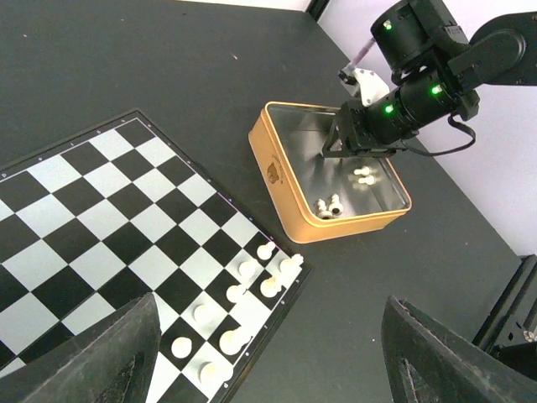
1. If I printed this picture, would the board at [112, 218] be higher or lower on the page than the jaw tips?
higher
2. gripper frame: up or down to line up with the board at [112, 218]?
down
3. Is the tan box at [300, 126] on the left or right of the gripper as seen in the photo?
right
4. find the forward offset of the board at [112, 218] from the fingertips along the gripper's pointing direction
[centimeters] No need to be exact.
19 cm
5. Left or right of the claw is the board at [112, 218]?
left
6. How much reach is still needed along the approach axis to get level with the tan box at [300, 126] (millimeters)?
436 mm
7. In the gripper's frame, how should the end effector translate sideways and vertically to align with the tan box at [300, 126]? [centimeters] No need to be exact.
4 cm right / 4 cm down
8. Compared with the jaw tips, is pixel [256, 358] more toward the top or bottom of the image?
bottom
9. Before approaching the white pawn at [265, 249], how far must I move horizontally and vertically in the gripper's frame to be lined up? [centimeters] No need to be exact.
1 cm left / 12 cm down
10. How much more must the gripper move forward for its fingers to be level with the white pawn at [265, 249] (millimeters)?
220 mm
